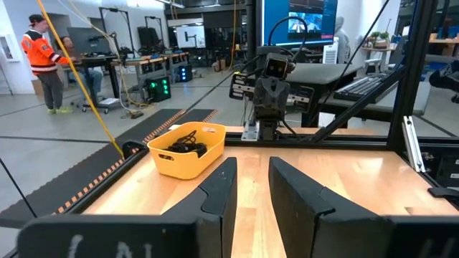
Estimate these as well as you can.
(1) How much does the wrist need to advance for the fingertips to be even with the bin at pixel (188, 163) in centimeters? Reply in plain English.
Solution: Roughly 37.9 cm ahead of the tips.
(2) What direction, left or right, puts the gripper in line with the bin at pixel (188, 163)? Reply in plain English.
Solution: It's left for the bin at pixel (188, 163).
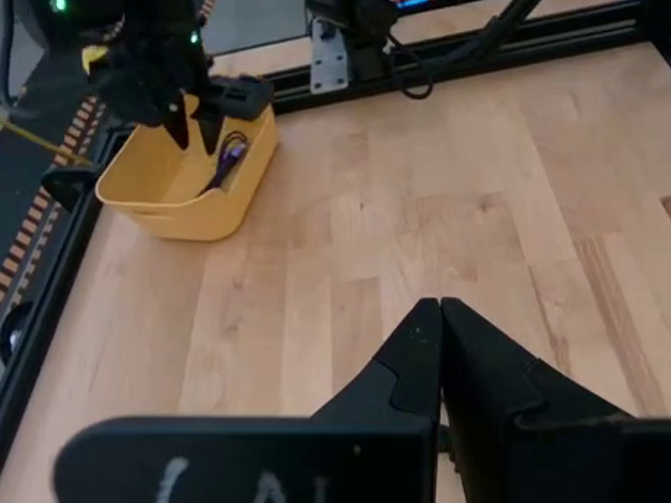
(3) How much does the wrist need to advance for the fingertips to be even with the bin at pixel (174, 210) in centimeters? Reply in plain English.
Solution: Roughly 35.3 cm ahead of the tips.
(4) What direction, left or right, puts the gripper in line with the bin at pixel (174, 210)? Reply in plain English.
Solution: It's left for the bin at pixel (174, 210).
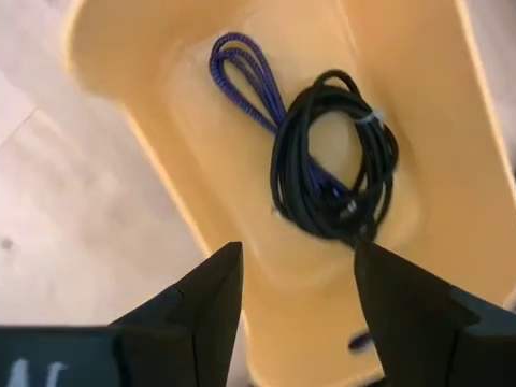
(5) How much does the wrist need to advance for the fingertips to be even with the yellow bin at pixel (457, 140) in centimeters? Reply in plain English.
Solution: Roughly 6.7 cm ahead of the tips.
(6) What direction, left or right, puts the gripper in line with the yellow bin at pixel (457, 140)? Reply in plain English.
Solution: It's right for the yellow bin at pixel (457, 140).
